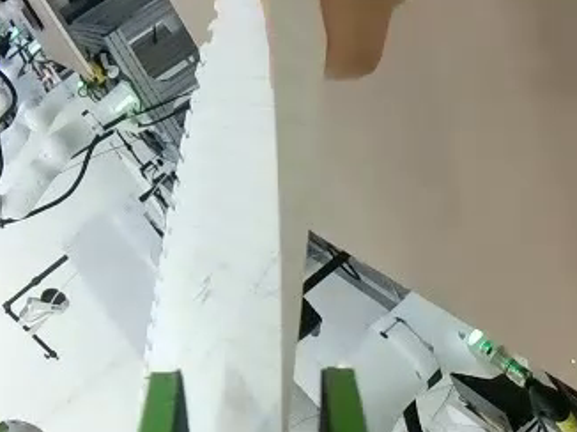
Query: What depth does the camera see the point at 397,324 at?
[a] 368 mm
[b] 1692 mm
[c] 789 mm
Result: c
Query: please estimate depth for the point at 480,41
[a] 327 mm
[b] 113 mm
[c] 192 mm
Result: a
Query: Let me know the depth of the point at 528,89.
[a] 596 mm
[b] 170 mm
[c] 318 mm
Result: c
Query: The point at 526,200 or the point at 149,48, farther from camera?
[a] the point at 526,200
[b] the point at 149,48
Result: b
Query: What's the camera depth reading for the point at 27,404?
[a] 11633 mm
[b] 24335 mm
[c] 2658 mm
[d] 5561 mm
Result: c
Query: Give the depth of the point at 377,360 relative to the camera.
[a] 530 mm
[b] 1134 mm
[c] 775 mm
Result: c
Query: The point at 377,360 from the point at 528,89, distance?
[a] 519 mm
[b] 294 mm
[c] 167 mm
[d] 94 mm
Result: a
